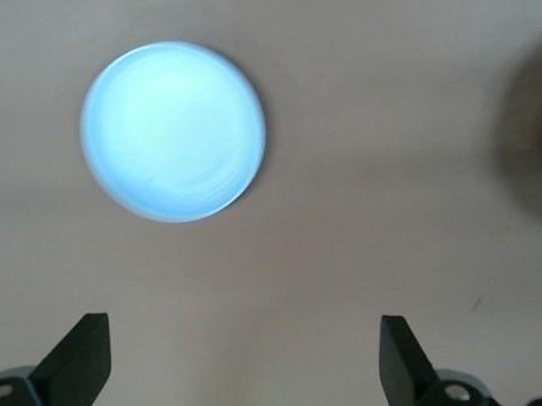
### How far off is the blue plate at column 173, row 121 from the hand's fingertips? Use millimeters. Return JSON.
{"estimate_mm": 389}

